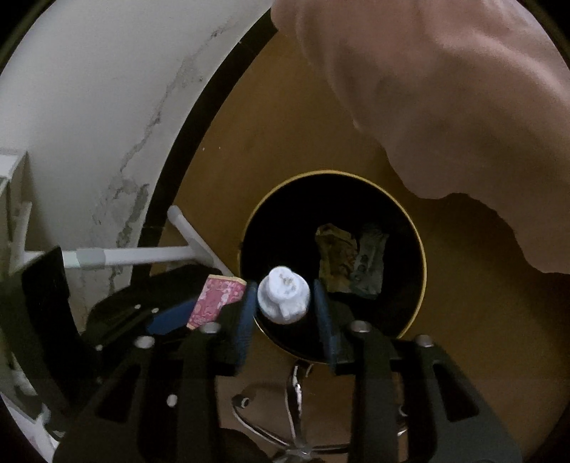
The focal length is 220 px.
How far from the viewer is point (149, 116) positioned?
0.559m

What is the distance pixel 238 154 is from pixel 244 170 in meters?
0.067

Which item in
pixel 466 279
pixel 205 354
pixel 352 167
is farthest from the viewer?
pixel 352 167

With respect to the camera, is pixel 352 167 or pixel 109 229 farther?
pixel 109 229

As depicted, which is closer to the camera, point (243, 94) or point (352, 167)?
point (352, 167)

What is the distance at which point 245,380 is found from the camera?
628 mm

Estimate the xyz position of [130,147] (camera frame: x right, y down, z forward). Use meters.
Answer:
(-0.540, -0.307, 0.576)

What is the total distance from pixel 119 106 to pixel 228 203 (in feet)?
1.652

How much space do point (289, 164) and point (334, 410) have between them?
693 mm

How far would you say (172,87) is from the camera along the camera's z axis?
544 millimetres

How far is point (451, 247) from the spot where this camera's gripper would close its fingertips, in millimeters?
404

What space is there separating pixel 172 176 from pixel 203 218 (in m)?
0.268

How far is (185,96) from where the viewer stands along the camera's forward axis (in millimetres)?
607

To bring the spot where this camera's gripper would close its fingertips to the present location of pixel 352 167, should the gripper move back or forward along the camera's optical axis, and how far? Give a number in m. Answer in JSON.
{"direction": "forward", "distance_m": 0.335}

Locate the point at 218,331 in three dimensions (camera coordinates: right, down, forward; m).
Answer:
(-0.026, 0.037, 0.076)

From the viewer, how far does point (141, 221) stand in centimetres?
80.1

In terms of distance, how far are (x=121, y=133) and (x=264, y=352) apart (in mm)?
840

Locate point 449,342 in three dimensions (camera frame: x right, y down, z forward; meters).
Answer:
(0.360, 0.234, 0.342)

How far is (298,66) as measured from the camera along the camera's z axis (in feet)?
1.748

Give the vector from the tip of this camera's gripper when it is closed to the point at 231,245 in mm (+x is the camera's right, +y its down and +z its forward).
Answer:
(-166, -10, 520)

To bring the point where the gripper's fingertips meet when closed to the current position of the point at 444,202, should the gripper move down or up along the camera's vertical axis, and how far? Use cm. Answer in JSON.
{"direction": "up", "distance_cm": 10.6}

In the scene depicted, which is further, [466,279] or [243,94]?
[243,94]

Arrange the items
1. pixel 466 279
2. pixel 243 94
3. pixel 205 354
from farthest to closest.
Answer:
pixel 243 94 > pixel 466 279 > pixel 205 354

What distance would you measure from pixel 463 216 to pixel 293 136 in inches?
18.01

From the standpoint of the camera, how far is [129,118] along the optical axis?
19.79 inches

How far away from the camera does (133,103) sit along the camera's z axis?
479 millimetres

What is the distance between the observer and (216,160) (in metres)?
0.695
